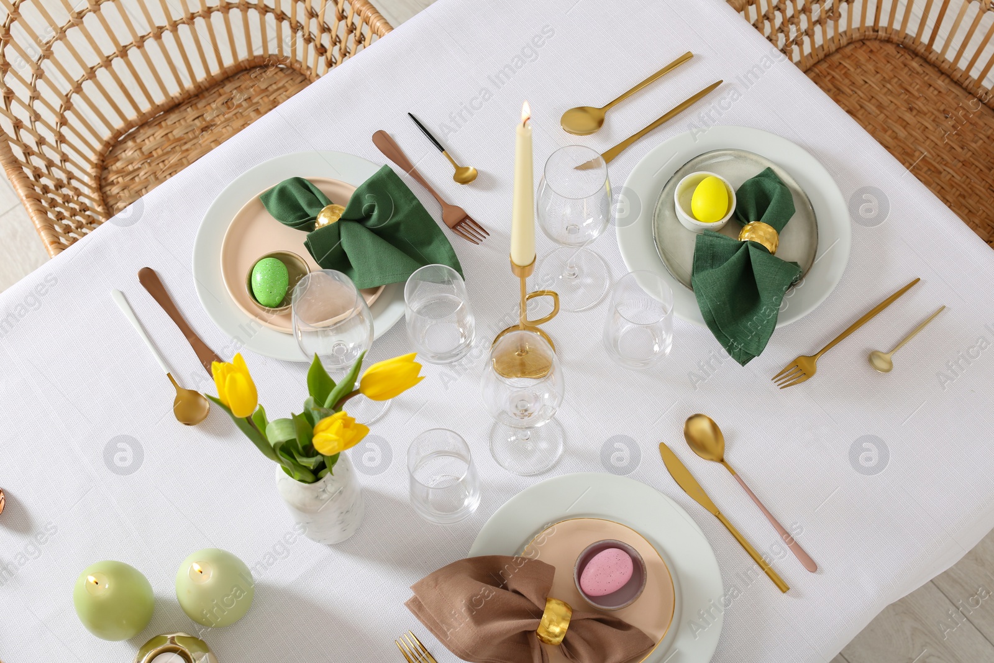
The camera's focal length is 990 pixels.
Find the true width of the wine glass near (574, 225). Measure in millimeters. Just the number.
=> 77
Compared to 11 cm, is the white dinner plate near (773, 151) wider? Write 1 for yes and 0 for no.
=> 1
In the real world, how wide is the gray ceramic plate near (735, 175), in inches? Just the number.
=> 7.3
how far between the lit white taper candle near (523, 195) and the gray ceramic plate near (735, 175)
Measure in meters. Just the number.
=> 0.417
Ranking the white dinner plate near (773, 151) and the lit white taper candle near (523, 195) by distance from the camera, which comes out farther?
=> white dinner plate
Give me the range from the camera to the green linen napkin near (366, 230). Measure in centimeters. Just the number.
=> 113.3
